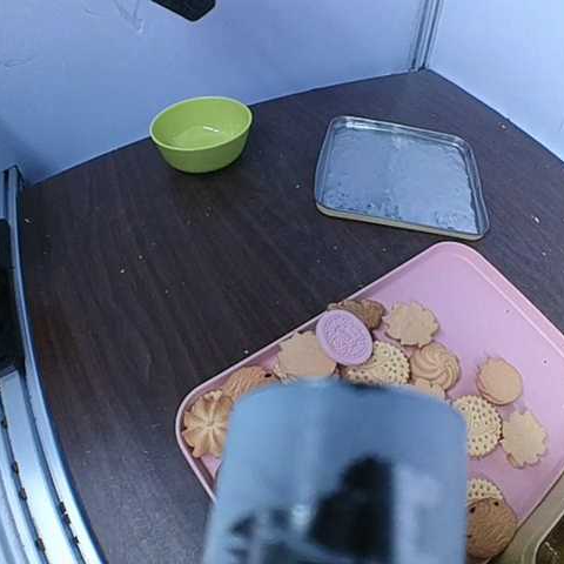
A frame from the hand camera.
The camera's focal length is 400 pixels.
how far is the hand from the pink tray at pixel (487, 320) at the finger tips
27.9 cm
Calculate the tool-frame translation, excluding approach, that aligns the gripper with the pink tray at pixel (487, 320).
14.3 cm to the right and 7.8 cm down
